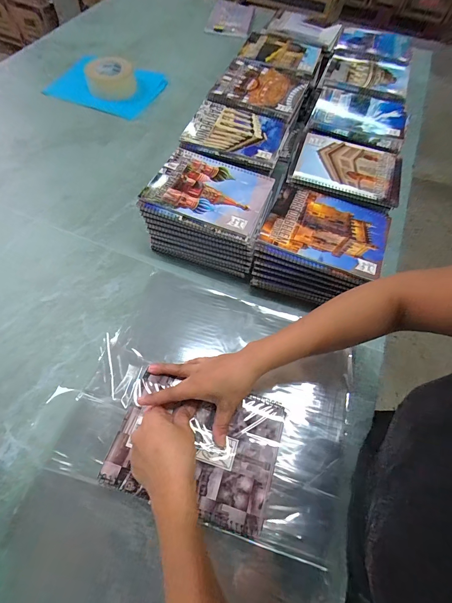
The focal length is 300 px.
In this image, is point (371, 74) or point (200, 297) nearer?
point (200, 297)

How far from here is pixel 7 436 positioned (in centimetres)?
42.5

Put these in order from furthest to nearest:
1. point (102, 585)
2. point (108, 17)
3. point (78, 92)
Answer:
point (108, 17), point (78, 92), point (102, 585)

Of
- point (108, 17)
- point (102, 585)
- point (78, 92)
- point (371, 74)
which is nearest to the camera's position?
point (102, 585)

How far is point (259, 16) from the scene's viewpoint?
1.07m

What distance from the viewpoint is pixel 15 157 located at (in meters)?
0.72

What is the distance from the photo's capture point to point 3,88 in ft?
2.92

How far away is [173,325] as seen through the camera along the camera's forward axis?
530 mm

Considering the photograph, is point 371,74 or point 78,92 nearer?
point 371,74

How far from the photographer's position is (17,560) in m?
0.36

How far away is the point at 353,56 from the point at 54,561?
122.5 centimetres

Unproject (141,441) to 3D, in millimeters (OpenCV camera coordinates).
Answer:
(-91, 151, 323)

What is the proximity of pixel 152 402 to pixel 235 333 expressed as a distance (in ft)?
0.68

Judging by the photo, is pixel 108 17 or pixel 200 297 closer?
pixel 200 297

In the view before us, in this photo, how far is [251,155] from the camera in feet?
1.95

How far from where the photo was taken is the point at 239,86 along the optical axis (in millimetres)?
703

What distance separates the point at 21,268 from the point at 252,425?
0.51m

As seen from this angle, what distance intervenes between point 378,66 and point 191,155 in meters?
0.61

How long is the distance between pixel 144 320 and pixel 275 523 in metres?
0.36

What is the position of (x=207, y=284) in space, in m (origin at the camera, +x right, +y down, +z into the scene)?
(-0.035, -0.031, 0.561)

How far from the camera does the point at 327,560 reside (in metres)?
0.38

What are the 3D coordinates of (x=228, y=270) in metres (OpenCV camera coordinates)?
(0.004, -0.058, 0.568)

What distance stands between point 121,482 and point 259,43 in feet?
3.42
